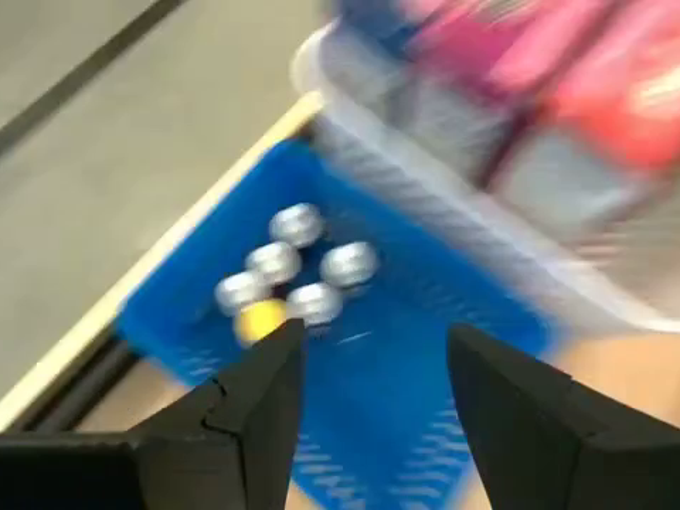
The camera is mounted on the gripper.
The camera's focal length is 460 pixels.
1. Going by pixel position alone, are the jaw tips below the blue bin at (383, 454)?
No.
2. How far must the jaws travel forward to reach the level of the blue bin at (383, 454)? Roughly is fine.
0.08 m in the pointing direction.
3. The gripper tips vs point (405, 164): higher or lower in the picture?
In the picture, the gripper tips appear lower than point (405, 164).
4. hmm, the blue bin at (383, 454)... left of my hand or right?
My answer: right.
